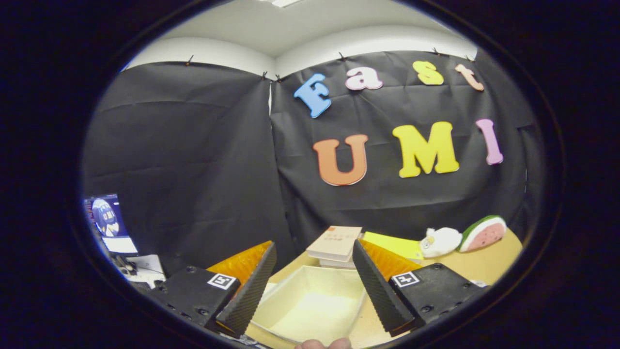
the spot at pixel (380, 115) depth	0.741 metres.
straight-line distance the spot at pixel (380, 115) to the spot at pixel (218, 240)	1.183 metres.
the spot at pixel (230, 262) depth estimate	0.090 metres.
